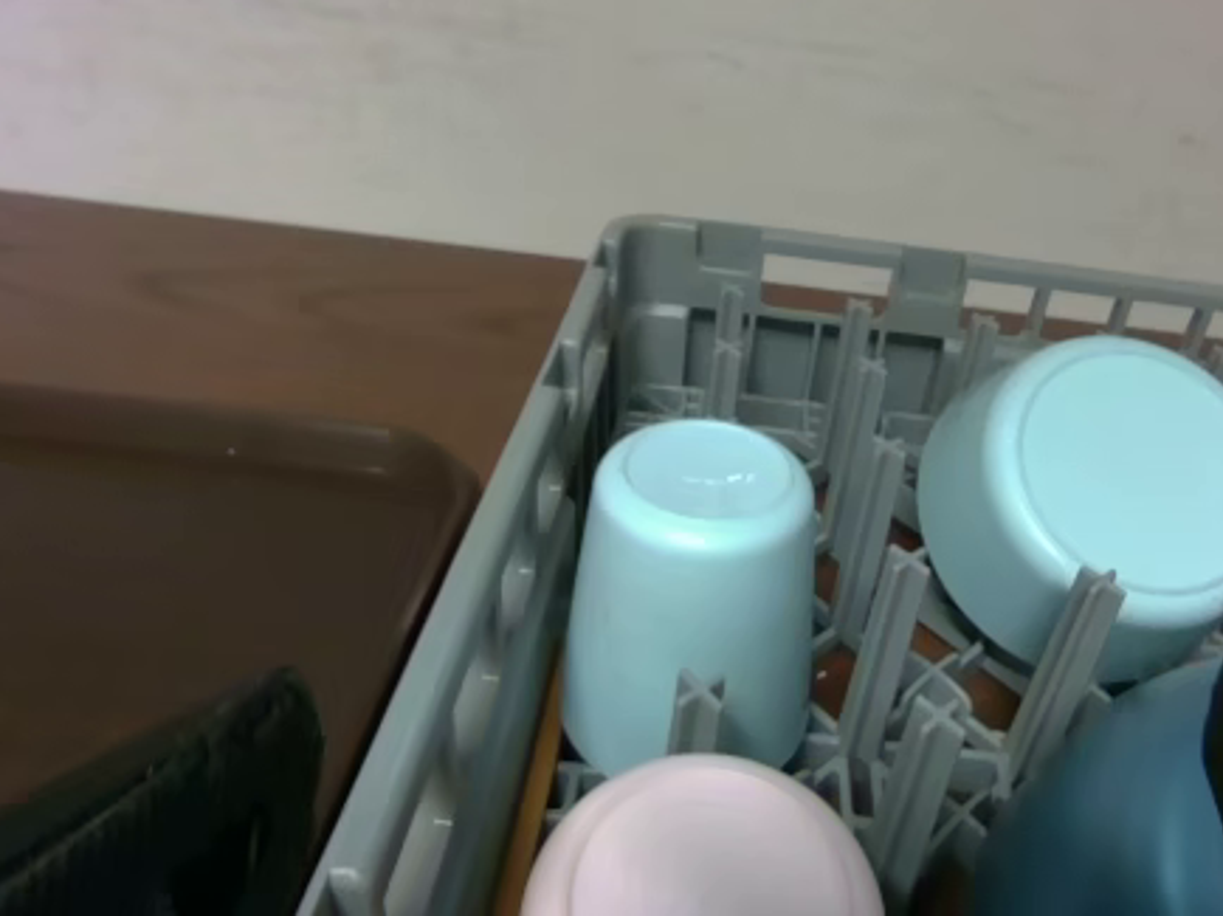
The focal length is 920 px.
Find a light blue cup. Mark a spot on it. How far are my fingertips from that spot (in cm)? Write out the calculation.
Where the fingertips would meet: pixel (739, 740), depth ≈ 9.5 cm
Light blue cup: pixel (703, 522), depth ≈ 21.9 cm
Ahead = object depth − fingertip depth = 21.9 − 9.5 = 12.4 cm
Right of the fingertips ≈ -0.9 cm
Down from the fingertips ≈ -0.6 cm
Straight-line distance = √(ahead² + right² + down²) = √(12.4² + (-0.9)² + (-0.6)²) = 12.4 cm
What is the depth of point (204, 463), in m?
0.377
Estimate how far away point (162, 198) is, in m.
0.598
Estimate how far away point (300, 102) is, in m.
0.567
